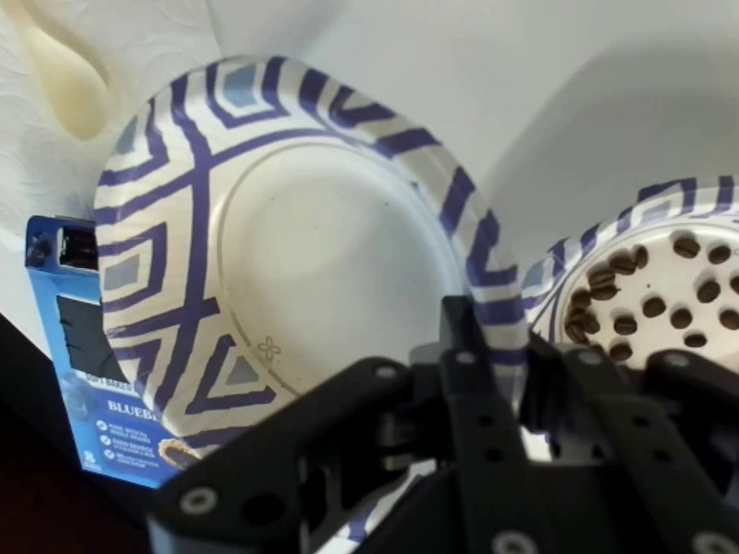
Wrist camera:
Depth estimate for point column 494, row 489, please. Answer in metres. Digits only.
0.079

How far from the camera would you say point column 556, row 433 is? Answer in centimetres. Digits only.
10.6

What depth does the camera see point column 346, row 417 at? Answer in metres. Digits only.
0.105

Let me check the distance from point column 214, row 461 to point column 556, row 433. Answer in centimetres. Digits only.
6.2

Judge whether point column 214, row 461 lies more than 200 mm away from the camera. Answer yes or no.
no

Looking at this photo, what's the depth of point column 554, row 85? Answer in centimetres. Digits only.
22.2

